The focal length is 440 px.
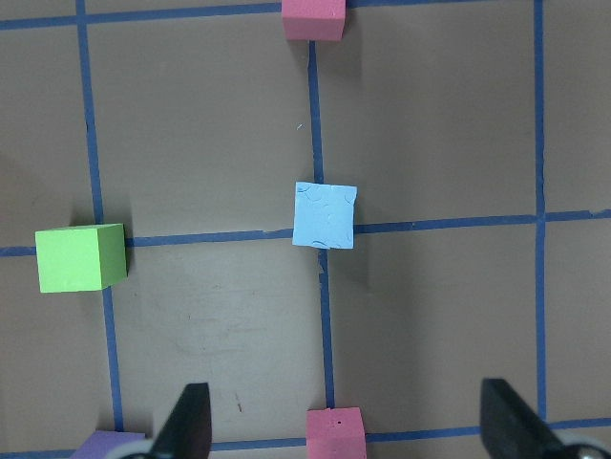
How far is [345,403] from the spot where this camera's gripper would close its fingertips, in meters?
0.37

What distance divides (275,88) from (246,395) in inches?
13.48

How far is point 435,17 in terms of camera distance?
1.523 feet

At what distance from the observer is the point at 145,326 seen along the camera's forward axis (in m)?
0.50

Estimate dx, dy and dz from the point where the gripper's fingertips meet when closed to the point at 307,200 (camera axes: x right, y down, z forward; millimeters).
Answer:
(-14, -86, 272)

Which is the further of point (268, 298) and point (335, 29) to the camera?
point (268, 298)

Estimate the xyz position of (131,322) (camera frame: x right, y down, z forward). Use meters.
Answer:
(-0.200, 0.105, 0.496)

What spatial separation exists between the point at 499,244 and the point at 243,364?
315 mm

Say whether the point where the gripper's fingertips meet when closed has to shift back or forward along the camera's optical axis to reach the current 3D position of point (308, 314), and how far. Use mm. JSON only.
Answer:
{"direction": "forward", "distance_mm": 334}

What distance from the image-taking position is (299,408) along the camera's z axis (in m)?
0.50

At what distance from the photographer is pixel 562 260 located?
0.49 m

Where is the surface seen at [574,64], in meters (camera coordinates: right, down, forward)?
(0.282, -0.175, 0.468)

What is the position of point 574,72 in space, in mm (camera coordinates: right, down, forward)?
(282, -167, 469)

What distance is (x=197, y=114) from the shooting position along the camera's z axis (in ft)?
1.56

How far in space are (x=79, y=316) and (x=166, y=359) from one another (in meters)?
0.11

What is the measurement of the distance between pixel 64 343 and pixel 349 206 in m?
0.36

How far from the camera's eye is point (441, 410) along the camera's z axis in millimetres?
503

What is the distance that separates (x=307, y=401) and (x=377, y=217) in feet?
0.73

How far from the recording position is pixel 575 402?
502 mm

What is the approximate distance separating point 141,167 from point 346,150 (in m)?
0.22

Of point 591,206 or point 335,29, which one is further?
point 591,206

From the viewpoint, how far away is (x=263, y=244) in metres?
0.49

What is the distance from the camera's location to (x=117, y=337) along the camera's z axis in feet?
1.63

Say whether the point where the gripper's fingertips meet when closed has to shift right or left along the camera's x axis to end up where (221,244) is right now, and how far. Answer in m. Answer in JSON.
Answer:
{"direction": "left", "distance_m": 0.109}
